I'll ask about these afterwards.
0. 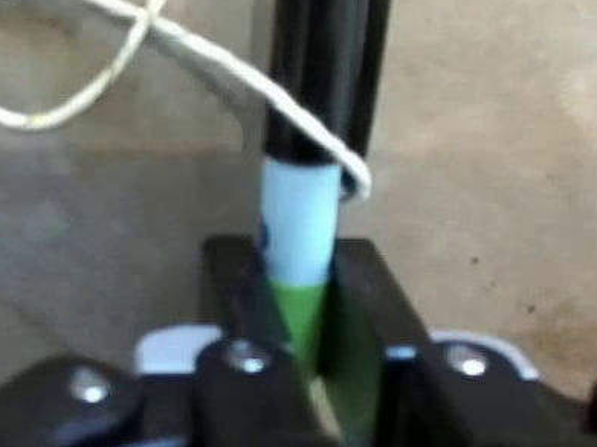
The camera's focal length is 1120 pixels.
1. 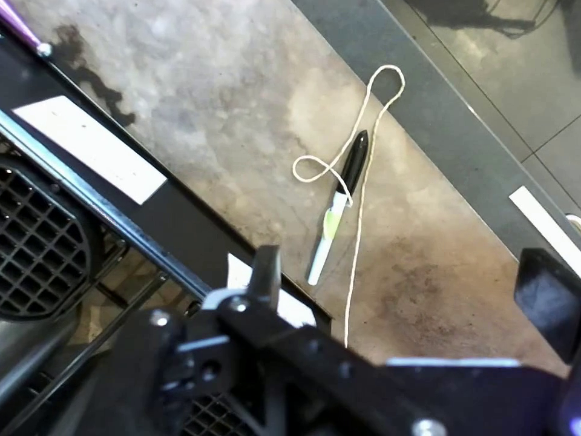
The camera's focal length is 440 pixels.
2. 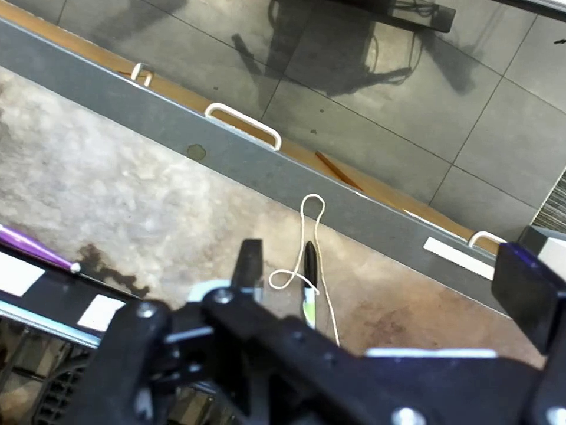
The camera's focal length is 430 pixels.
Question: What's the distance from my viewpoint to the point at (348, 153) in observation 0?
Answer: About 0.158 metres

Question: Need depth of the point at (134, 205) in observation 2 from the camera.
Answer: About 0.460 metres

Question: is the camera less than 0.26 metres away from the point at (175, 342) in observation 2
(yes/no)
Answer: Yes

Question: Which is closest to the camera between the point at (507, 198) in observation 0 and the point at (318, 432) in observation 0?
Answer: The point at (318, 432) in observation 0

